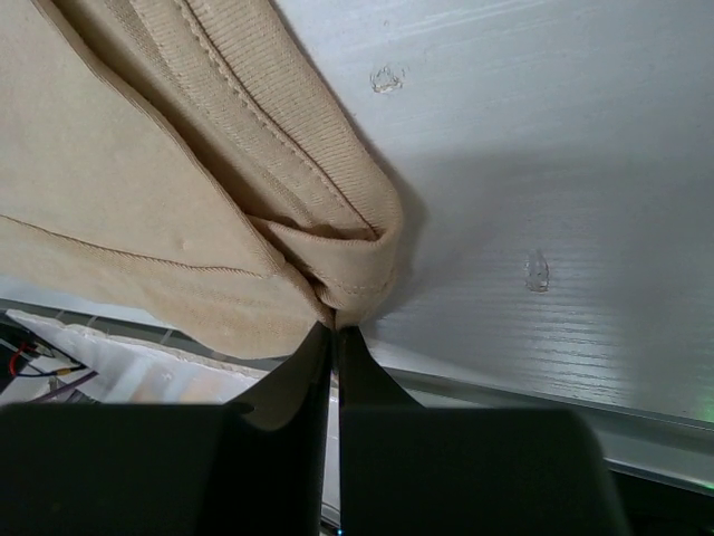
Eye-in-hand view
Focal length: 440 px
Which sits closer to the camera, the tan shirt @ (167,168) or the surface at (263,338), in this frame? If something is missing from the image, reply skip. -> the tan shirt @ (167,168)
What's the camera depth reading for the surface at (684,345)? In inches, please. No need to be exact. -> 4 inches
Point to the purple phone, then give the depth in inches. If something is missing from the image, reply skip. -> skip
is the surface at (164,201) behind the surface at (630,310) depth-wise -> yes
